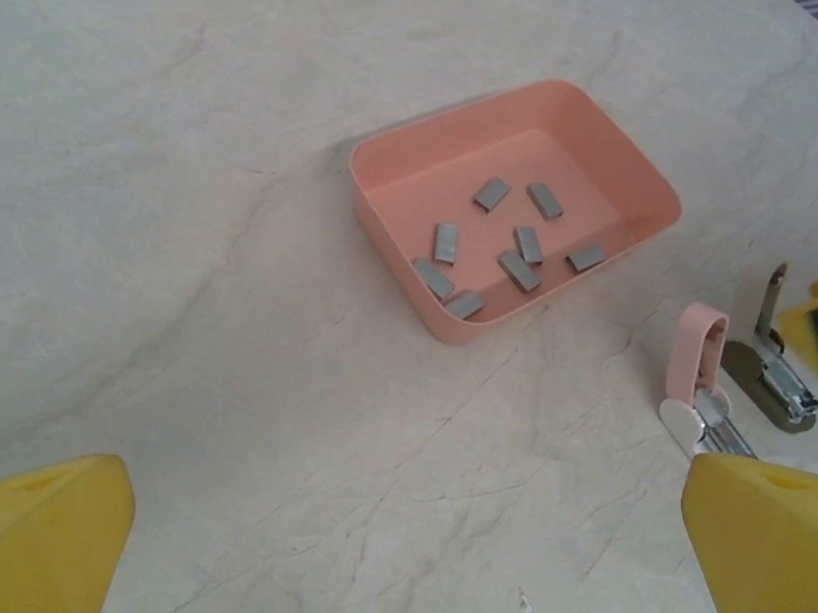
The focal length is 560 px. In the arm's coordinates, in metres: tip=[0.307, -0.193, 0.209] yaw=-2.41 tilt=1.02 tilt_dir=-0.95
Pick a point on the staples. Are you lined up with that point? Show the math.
Staples: at (529, 245)
Spot straight below the gripper: (333, 570)
Error right in the image ≈ 0.111 m
Error up in the image ≈ 0.183 m
Image right, in the arm's axes = (cos(yaw), sin(yaw)) = (cos(-2.41), sin(-2.41)) = (-0.744, -0.668)
Image up, in the arm's axes = (-sin(yaw), cos(yaw)) = (0.668, -0.744)
Move = error right × image right + error up × image up = 0.111 × (-0.744, -0.668) + 0.183 × (0.668, -0.744) = (0.040, -0.210) m
Goal = tip + move = (0.307, -0.193) + (0.040, -0.210) = (0.347, -0.403) m
Length of the move = √(0.040² + (-0.210)²) = 0.214 m
Lined up (within 0.02 m)? 0.214 ≥ 0.02, so no
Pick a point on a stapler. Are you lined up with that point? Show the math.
Stapler: at (711, 406)
Spot straight below the gripper: (333, 570)
Error right in the image ≈ 0.200 m
Error up in the image ≈ 0.079 m
Image right, in the arm's axes = (cos(yaw), sin(yaw)) = (cos(-2.41), sin(-2.41)) = (-0.744, -0.668)
Image up, in the arm's axes = (-sin(yaw), cos(yaw)) = (0.668, -0.744)
Move = error right × image right + error up × image up = 0.200 × (-0.744, -0.668) + 0.079 × (0.668, -0.744) = (-0.096, -0.192) m
Goal = tip + move = (0.307, -0.193) + (-0.096, -0.192) = (0.211, -0.385) m
Length of the move = √((-0.096)² + (-0.192)²) = 0.215 m
Lined up (within 0.02 m)? 0.215 ≥ 0.02, so no
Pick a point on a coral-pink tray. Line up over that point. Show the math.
Coral-pink tray: at (425, 175)
Spot straight below the gripper: (333, 570)
Error right in the image ≈ 0.046 m
Error up in the image ≈ 0.234 m
Image right, in the arm's axes = (cos(yaw), sin(yaw)) = (cos(-2.41), sin(-2.41)) = (-0.744, -0.668)
Image up, in the arm's axes = (-sin(yaw), cos(yaw)) = (0.668, -0.744)
Move = error right × image right + error up × image up = 0.046 × (-0.744, -0.668) + 0.234 × (0.668, -0.744) = (0.122, -0.205) m
Goal = tip + move = (0.307, -0.193) + (0.122, -0.205) = (0.429, -0.398) m
Length of the move = √(0.122² + (-0.205)²) = 0.239 m
Lined up to begin with (within 0.02 m)? 0.239 ≥ 0.02, so no
